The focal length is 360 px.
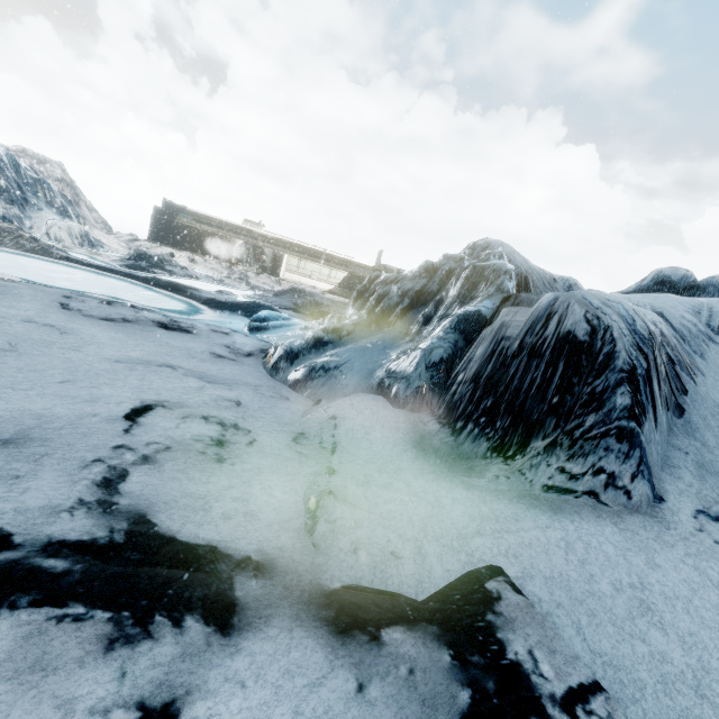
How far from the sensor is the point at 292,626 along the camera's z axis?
2.38 metres

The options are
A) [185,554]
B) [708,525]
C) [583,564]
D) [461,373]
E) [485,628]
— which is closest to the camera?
[485,628]

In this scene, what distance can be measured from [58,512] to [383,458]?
3648 mm

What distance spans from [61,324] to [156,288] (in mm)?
9888

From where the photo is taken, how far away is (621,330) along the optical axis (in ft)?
15.1

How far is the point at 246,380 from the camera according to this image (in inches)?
309

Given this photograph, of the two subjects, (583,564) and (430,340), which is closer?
(583,564)

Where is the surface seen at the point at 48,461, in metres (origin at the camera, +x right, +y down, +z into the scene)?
(-2.90, 0.95, 3.35)

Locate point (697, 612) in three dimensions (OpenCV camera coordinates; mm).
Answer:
(2487, 1866, 2648)

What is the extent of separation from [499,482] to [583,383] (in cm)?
163

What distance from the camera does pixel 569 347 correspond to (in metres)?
4.62

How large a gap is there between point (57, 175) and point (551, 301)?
132 ft

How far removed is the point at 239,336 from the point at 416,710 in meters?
10.0

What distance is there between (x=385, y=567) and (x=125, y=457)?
2.86 m

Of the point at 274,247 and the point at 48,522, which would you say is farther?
the point at 274,247

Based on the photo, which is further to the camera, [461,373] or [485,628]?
[461,373]

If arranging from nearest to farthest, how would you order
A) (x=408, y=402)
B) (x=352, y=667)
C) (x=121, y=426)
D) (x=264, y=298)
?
(x=352, y=667) < (x=121, y=426) < (x=408, y=402) < (x=264, y=298)

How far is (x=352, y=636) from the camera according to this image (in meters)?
2.39

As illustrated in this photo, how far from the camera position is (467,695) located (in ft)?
6.79

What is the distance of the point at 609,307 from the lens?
492 cm

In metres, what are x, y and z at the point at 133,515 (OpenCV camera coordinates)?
(-1.90, 1.30, 3.01)

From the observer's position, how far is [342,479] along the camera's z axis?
181 inches

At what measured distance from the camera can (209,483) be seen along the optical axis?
386cm
